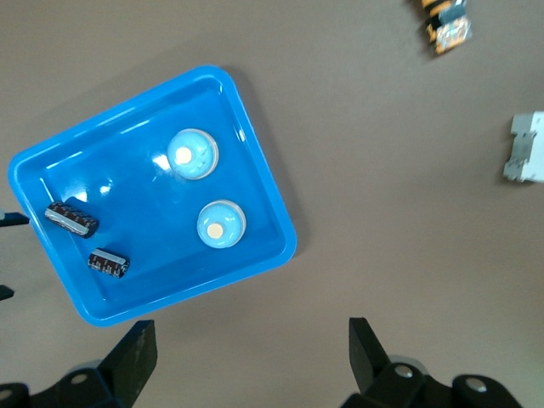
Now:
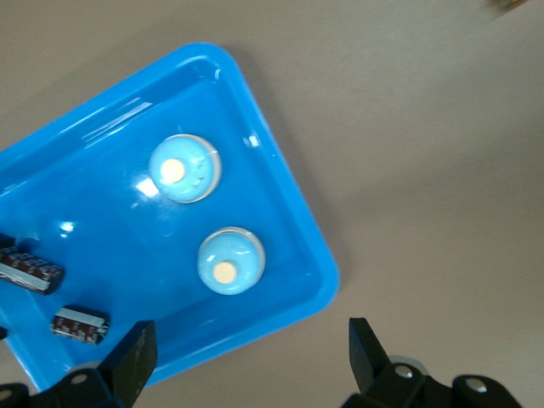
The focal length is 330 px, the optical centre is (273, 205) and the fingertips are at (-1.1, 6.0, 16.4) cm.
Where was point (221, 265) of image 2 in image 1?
[213, 225]
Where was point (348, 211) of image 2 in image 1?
[309, 195]
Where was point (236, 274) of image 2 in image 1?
[224, 232]
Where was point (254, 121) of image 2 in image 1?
[244, 124]
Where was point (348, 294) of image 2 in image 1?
[306, 257]
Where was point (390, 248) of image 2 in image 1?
[339, 225]
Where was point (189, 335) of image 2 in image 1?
[187, 276]
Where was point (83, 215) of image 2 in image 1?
[116, 183]
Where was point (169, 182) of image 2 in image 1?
[181, 163]
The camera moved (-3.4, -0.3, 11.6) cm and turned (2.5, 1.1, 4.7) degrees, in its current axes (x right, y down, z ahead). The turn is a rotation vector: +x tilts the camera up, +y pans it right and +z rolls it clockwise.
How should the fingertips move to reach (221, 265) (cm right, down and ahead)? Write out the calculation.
Match in image 1: (213, 225)
Lens distortion: small
Corrected for the turn = (213, 225) rotated by (-2.5, -1.1, -4.7) degrees = (209, 245)
Disparity in y = 245 − 265 = -20 px
Pixels from centre = 245 − 205 = 40 px
Depth = (focal length × move down − pixels from centre × move ahead) ÷ disparity = (330 × (-0.3) − 40 × 11.6) ÷ (-20) = (-99 − 464) ÷ (-20) = -563 ÷ (-20) = 28.1 cm
Right of the camera = (x − centre x) × depth ÷ focal length = (221 − 273) × 28.1 ÷ 330 = -4.4 cm
Down from the camera = (y − centre y) × depth ÷ focal length = (265 − 205) × 28.1 ÷ 330 = 5.1 cm
Offset = (right, down, depth) − fingertips = (-4.4, 5.1, 28.1) − (-1.1, 6.0, 16.4) = (-3.3, -0.9, 11.7) cm
Between the fingers? no
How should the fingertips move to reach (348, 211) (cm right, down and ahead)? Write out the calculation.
Match in image 1: (309, 195)
Lens distortion: small
Corrected for the turn = (309, 195) rotated by (-2.5, -1.1, -4.7) degrees = (302, 207)
Disparity in x = 302 − 348 = -46 px
Pixels from centre = 302 − 273 = 29 px
Depth = (focal length × move right − pixels from centre × move ahead) ÷ disparity = (330 × (-3.4) − 29 × 11.6) ÷ (-46) = (-1122 − 336.4) ÷ (-46) = -1458.4 ÷ (-46) = 31.7 cm
Right of the camera = (x − centre x) × depth ÷ focal length = (348 − 273) × 31.7 ÷ 330 = 7.2 cm
Down from the camera = (y − centre y) × depth ÷ focal length = (211 − 205) × 31.7 ÷ 330 = 0.6 cm
Offset = (right, down, depth) − fingertips = (7.2, 0.6, 31.7) − (-1.1, 6.0, 16.4) = (8.3, -5.4, 15.3) cm
Between the fingers? no
